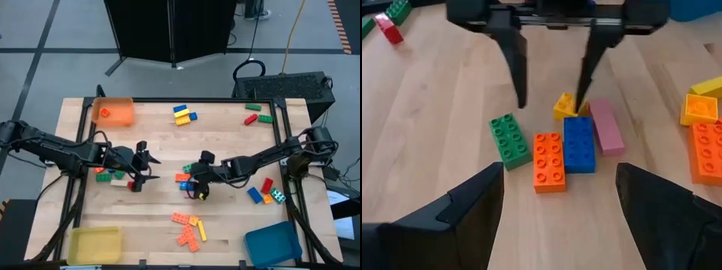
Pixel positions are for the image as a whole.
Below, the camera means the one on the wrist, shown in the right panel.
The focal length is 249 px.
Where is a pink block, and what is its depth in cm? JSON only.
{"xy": [606, 126], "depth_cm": 28.5}
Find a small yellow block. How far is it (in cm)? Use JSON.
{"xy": [564, 106], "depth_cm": 30.1}
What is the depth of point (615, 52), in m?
0.379
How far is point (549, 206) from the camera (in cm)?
25.2
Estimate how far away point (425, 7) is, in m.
0.538
